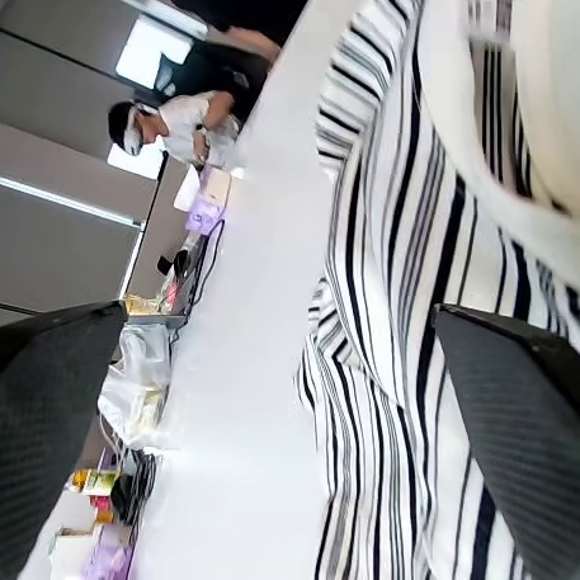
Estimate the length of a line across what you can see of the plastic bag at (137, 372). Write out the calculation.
Physical size ≈ 25.4 cm
Opposite edges: (122, 439), (149, 326)
Apparent size = √((149 - 122)² + (439 - 326)²) = 116 px
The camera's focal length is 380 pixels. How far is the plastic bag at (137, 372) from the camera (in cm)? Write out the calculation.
Distance from the camera = focal length · physical size / apparent size = 380 · 25.4 / 116 = 83.2 cm
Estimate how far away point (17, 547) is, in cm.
6.1
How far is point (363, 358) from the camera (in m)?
0.192
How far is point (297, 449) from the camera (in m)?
0.244
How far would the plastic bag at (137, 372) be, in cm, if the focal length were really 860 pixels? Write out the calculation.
Distance from the camera = focal length · physical size / apparent size = 860 · 25.4 / 116 = 188.3 cm
